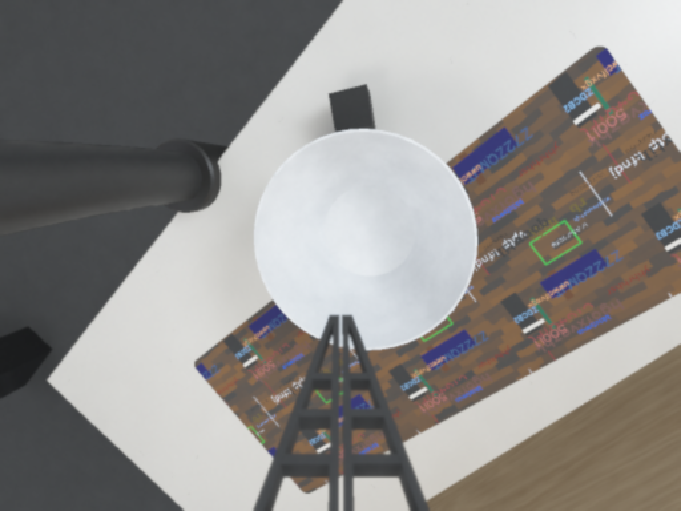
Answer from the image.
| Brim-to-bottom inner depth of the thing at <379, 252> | 9 centimeters |
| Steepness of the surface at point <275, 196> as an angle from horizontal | 67 degrees |
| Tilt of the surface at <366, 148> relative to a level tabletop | 64 degrees |
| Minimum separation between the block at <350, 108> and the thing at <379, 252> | 3 centimeters |
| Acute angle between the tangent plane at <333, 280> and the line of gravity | 32 degrees |
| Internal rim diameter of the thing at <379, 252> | 21 centimeters |
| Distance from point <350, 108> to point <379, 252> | 16 centimeters |
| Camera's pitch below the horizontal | 73 degrees |
